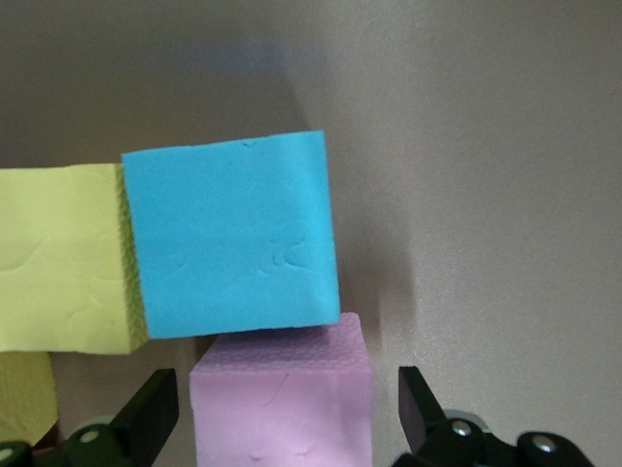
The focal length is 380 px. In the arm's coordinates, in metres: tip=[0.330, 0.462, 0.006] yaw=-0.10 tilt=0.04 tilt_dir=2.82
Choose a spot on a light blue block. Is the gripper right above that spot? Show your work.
Light blue block: pixel (228, 233)
Where the gripper would land: (288, 372)
Offset right in the picture ≈ -0.012 m
Offset up in the picture ≈ 0.066 m
Picture right, in the arm's axes = (cos(yaw), sin(yaw)) = (cos(-0.10), sin(-0.10)) = (0.995, -0.100)
Picture up, in the arm's axes = (-sin(yaw), cos(yaw)) = (0.100, 0.995)
Move = offset right × picture right + offset up × picture up = -0.012 × (0.995, -0.100) + 0.066 × (0.100, 0.995) = (-0.005, 0.067) m
Goal = tip + move = (0.330, 0.462) + (-0.005, 0.067) = (0.325, 0.529) m
Length of the move = √((-0.005)² + 0.067²) = 0.067 m
Lined up (within 0.02 m)? 0.067 ≥ 0.02, so no
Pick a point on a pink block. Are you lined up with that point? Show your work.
Pink block: pixel (283, 399)
Where the gripper would land: (288, 372)
Offset right in the picture ≈ 0.003 m
Offset up in the picture ≈ 0.013 m (measured parallel to the ground, though from here the point appears below the landing spot)
Picture right, in the arm's axes = (cos(yaw), sin(yaw)) = (cos(-0.10), sin(-0.10)) = (0.995, -0.100)
Picture up, in the arm's axes = (-sin(yaw), cos(yaw)) = (0.100, 0.995)
Move = offset right × picture right + offset up × picture up = 0.003 × (0.995, -0.100) + 0.013 × (0.100, 0.995) = (0.004, 0.013) m
Goal = tip + move = (0.330, 0.462) + (0.004, 0.013) = (0.334, 0.475) m
Length of the move = √(0.004² + 0.013²) = 0.014 m
Lined up (within 0.02 m)? 0.014 < 0.02, so yes
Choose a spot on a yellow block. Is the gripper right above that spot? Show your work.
Yellow block: pixel (58, 257)
Where the gripper would land: (288, 372)
Offset right in the picture ≈ -0.064 m
Offset up in the picture ≈ 0.059 m
Picture right, in the arm's axes = (cos(yaw), sin(yaw)) = (cos(-0.10), sin(-0.10)) = (0.995, -0.100)
Picture up, in the arm's axes = (-sin(yaw), cos(yaw)) = (0.100, 0.995)
Move = offset right × picture right + offset up × picture up = -0.064 × (0.995, -0.100) + 0.059 × (0.100, 0.995) = (-0.058, 0.065) m
Goal = tip + move = (0.330, 0.462) + (-0.058, 0.065) = (0.272, 0.527) m
Length of the move = √((-0.058)² + 0.065²) = 0.087 m
Lined up (within 0.02 m)? 0.087 ≥ 0.02, so no
